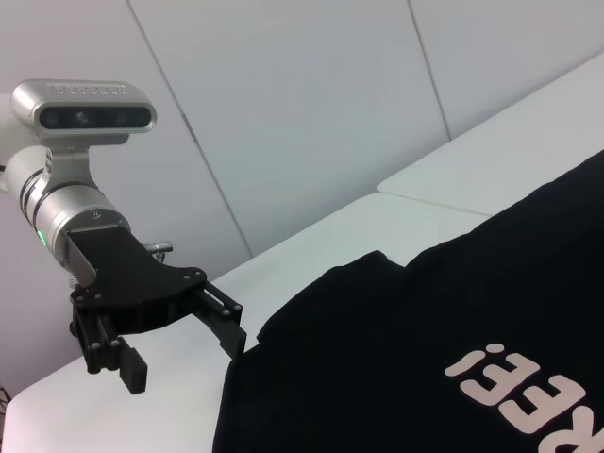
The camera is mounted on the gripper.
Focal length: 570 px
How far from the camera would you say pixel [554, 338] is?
Along the camera's viewing axis, pixel [554, 338] is 44.1 centimetres out.

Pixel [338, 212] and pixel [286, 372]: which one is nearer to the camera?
Looking at pixel [338, 212] and pixel [286, 372], what sits nearer the lens is pixel [286, 372].

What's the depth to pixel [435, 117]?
The z-distance from the camera to pixel [435, 117] is 96.7 centimetres.

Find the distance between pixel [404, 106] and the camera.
By my estimate, pixel [404, 106] is 94.1 centimetres from the camera.

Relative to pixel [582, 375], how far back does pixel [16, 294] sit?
The camera's distance to pixel [16, 294] is greater than its distance to pixel [582, 375] by 39.3 centimetres.

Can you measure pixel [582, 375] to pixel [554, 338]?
Straight-line distance, pixel [582, 375] to pixel [554, 338]: 4.6 centimetres.

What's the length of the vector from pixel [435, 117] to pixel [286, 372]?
Measured in 3D, the distance from pixel [435, 117] to pixel [286, 372] is 59.0 centimetres.

